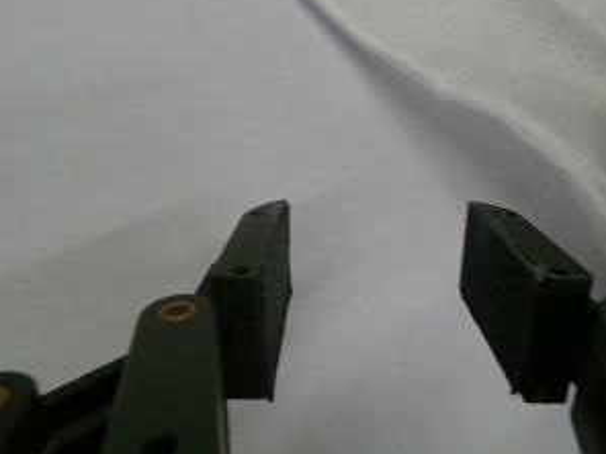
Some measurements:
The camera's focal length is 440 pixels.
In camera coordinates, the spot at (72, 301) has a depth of 12.7 centimetres.
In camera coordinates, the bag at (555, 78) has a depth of 21.7 centimetres.
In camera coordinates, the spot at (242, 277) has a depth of 7.6 centimetres.
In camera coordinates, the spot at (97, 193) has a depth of 14.1 centimetres.
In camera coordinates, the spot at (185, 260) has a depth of 13.9 centimetres.
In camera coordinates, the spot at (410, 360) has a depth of 14.4 centimetres.
